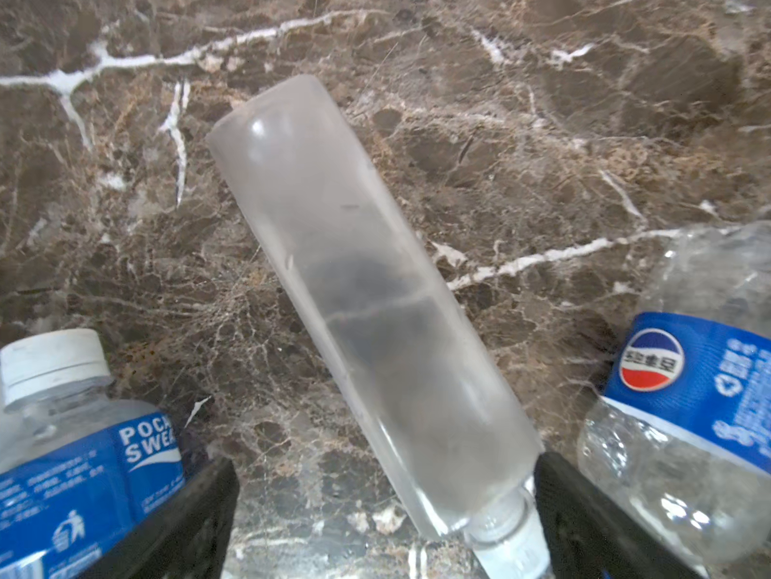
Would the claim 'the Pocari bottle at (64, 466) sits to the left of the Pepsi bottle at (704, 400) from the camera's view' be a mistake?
no

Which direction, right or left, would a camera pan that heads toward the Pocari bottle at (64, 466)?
left

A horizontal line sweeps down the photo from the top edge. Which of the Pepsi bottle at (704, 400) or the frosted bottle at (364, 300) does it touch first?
the frosted bottle

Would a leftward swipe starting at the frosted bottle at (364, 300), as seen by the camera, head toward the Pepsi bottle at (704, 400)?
no

